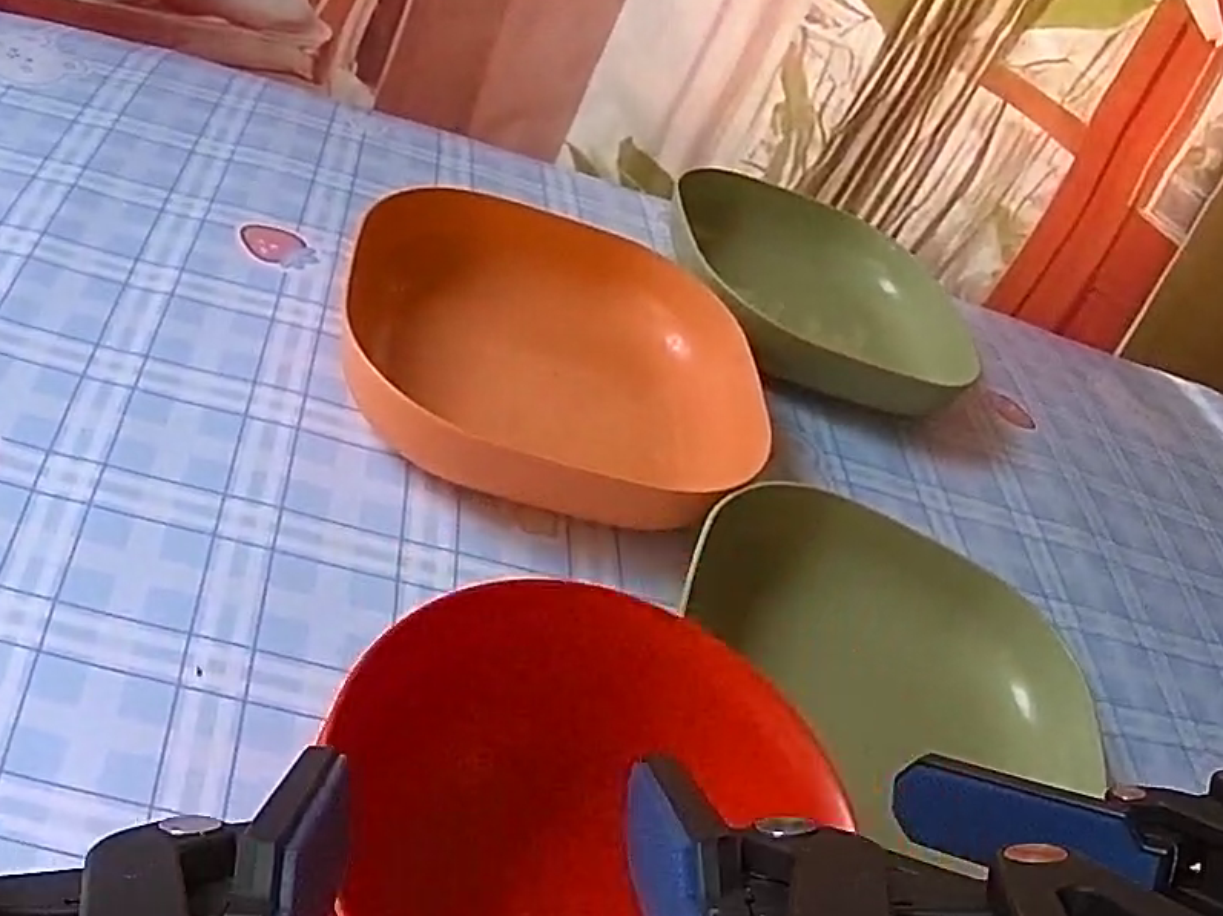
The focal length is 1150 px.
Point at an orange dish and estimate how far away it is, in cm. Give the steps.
Position in the image: (534, 358)
Opposite edges: (343, 303), (768, 421)
Apparent size = √((768 − 343)² + (421 − 303)²) = 441 px
True size ≈ 14.1 cm
Depth = focal length × true size ÷ apparent size = 1150 × 14.1 ÷ 441 = 36.8 cm
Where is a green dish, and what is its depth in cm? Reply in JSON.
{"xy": [764, 232], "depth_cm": 51.6}
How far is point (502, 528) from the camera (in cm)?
33.2
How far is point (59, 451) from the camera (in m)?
0.30
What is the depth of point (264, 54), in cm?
59.5
